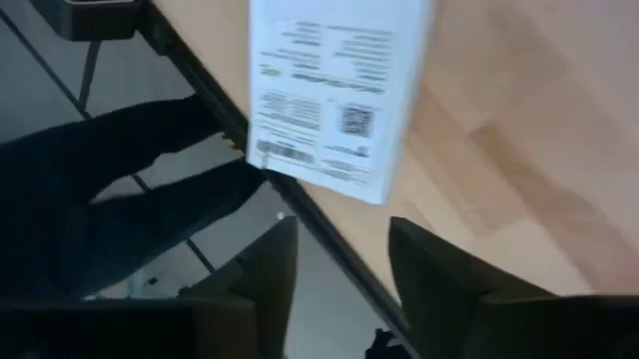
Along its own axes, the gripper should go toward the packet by 3 mm left and 39 mm up.
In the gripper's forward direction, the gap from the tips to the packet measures 63 mm.
